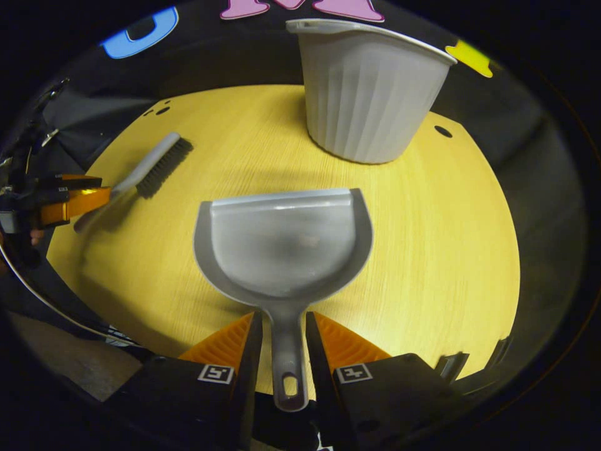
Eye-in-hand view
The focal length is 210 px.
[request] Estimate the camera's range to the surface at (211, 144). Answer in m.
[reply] It's roughly 0.327 meters from the lens.
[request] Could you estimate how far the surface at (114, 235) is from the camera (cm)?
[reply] The surface at (114, 235) sits about 23.4 centimeters away.
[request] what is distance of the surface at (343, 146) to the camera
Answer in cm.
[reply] Looks like 27.3 centimeters.
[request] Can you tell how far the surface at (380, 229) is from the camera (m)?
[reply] Around 0.251 meters.
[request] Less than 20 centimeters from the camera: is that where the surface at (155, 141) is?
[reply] no
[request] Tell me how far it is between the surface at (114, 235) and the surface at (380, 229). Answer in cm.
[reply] Best guess: 42.7 centimeters.
